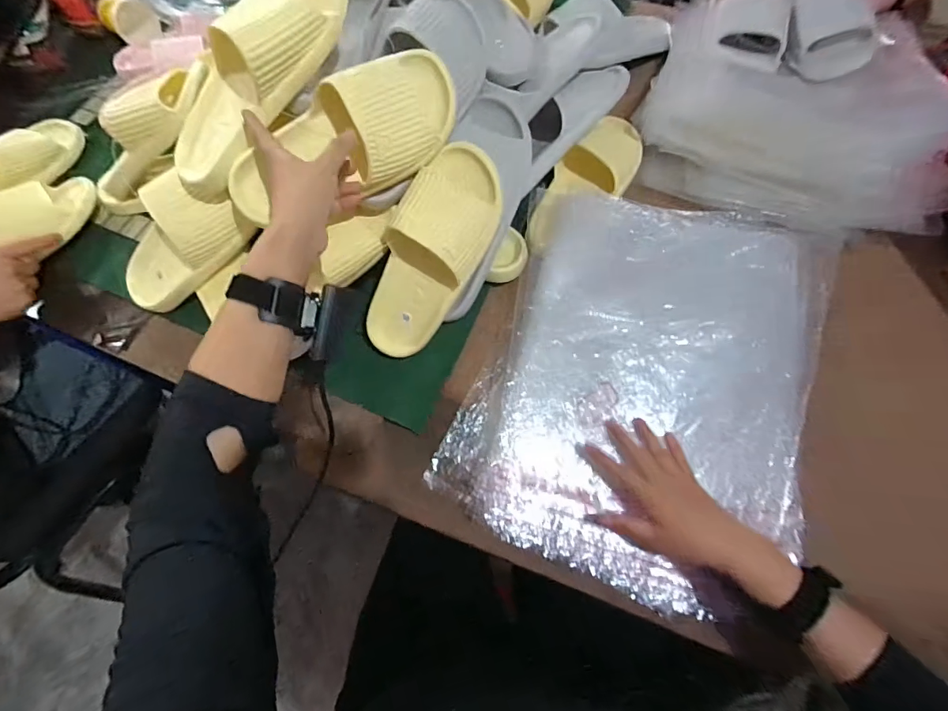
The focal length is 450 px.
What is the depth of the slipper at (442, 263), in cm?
51.0
